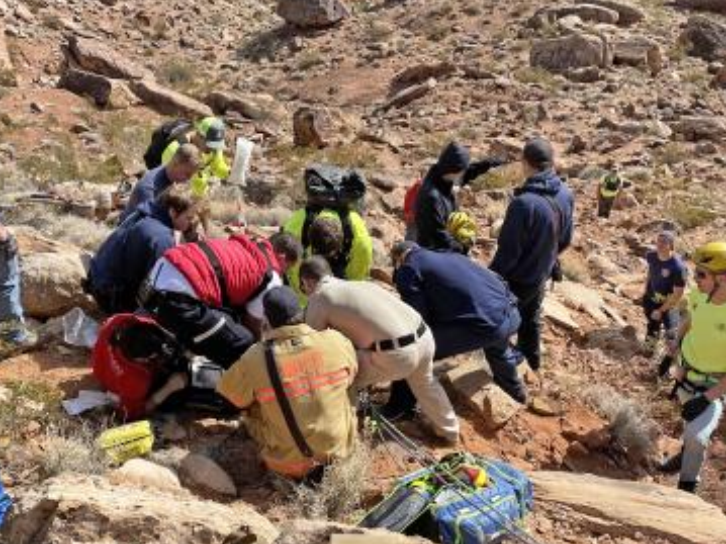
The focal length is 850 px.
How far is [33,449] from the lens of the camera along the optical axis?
4397 mm

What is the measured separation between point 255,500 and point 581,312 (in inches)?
188

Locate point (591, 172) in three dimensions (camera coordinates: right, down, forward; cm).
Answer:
(379, -165, 1400)

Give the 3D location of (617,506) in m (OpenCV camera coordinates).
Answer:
(1.37, 1.26, 4.59)

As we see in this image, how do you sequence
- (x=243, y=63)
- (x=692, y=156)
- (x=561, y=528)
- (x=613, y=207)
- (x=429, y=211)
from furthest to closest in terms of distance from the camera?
(x=243, y=63), (x=692, y=156), (x=613, y=207), (x=429, y=211), (x=561, y=528)

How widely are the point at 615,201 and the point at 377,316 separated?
886cm

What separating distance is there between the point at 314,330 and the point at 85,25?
18428 mm

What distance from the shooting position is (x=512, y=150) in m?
14.2

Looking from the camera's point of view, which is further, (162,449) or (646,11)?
(646,11)

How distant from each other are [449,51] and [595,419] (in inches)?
582

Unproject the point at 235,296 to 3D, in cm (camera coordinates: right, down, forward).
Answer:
(-71, 13, 479)

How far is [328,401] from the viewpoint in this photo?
411 centimetres

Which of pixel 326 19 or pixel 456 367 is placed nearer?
pixel 456 367

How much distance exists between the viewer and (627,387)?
6885 millimetres

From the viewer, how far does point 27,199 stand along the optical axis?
9518 millimetres

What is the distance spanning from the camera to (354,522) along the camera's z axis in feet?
13.1

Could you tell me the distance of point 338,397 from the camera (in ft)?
13.7

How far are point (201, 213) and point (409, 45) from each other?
16.1m

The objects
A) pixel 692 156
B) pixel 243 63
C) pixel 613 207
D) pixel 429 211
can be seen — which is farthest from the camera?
pixel 243 63

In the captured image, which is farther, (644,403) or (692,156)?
(692,156)

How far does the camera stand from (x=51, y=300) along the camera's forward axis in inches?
246

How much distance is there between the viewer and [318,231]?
16.3ft

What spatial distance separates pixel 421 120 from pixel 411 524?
43.9 feet
